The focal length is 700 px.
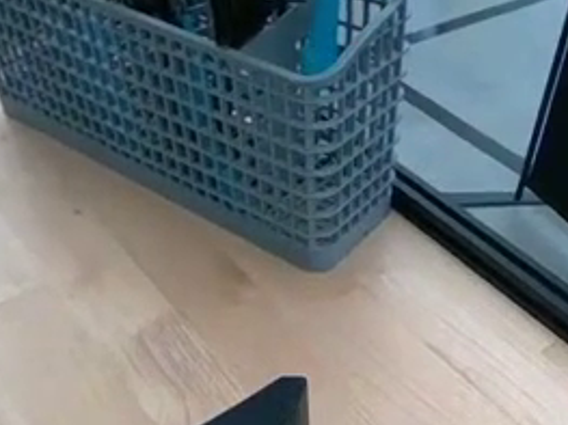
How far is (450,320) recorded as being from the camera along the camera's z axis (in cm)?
38.8

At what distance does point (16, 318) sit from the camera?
1.328ft

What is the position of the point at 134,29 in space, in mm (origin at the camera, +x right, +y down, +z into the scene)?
(-79, -99, 407)

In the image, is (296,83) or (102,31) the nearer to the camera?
(296,83)

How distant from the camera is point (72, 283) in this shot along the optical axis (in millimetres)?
424

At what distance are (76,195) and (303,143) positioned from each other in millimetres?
192

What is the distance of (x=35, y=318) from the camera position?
40.4 centimetres

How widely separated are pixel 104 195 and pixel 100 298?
9.5cm

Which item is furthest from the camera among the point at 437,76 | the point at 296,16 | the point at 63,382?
the point at 437,76

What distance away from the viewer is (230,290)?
0.414 metres

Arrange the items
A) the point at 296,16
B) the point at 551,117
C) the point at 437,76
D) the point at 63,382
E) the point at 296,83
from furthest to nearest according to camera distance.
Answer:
the point at 437,76
the point at 551,117
the point at 296,16
the point at 63,382
the point at 296,83

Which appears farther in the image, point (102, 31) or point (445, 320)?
point (102, 31)

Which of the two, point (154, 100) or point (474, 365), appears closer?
point (474, 365)

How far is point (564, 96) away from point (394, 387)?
1415 millimetres

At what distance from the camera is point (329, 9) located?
37.6 centimetres

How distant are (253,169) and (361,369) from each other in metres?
0.126

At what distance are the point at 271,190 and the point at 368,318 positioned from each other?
0.091 m

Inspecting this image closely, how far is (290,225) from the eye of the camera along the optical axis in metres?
0.403

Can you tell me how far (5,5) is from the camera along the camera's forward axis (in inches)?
18.89

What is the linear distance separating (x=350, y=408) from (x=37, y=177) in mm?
280

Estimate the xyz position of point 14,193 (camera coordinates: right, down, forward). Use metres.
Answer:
(-0.174, -0.011, 0.491)

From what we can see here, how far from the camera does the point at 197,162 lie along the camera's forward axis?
43.4cm

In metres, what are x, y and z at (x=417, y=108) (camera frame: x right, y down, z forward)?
(0.415, -0.316, 2.156)
